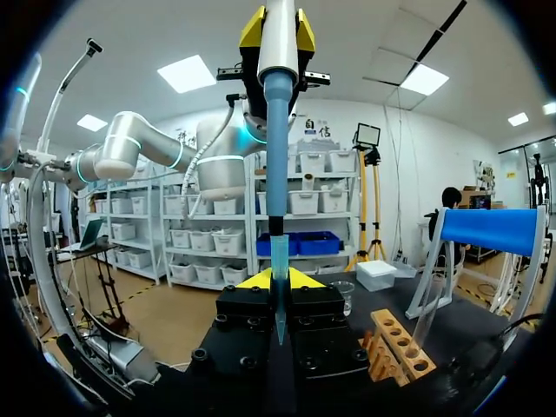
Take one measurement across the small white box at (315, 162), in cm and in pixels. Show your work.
Physical span ≈ 26.0 cm
Edges: (301, 162), (325, 162)
Apparent span = 325 − 301 = 24 px
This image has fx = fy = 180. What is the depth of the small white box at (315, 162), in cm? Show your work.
Depth = focal length × physical span / apparent span = 180 × 26.0 / 24 = 195.0 cm
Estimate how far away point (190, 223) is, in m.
2.387
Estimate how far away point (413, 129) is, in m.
2.314
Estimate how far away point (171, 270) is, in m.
1.888
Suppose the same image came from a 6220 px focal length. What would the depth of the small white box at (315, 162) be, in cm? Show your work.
Depth = focal length × physical span / apparent span = 6220 × 26.0 / 24 = 6738.3 cm
